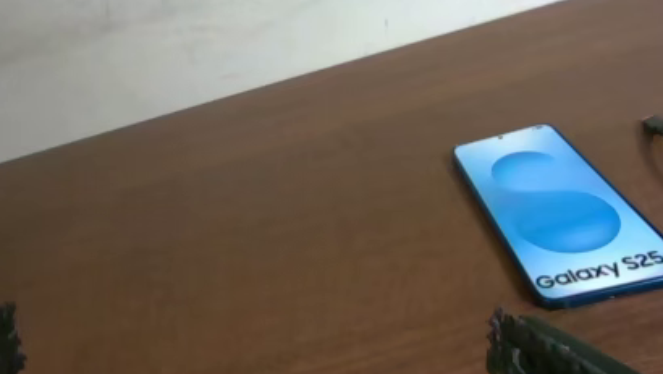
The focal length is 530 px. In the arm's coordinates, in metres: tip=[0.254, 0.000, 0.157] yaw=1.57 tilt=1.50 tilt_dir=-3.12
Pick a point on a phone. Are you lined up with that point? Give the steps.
Phone: at (594, 256)
Going straight down, the gripper lands: below the image
Error right in the image ≈ 0.137 m
Error up in the image ≈ 0.152 m
Image right, in the arm's axes = (cos(yaw), sin(yaw)) = (cos(1.57), sin(1.57)) = (0.001, 1.000)
Image up, in the arm's axes = (-sin(yaw), cos(yaw)) = (-1.000, 0.001)
Move = error right × image right + error up × image up = 0.137 × (0.001, 1.000) + 0.152 × (-1.000, 0.001) = (-0.152, 0.137) m
New position = tip + move = (0.254, 0.000) + (-0.152, 0.137) = (0.102, 0.137) m
Length of the move = √((-0.152)² + 0.137²) = 0.205 m
Lined up (within 0.02 m)? 0.205 ≥ 0.02, so no
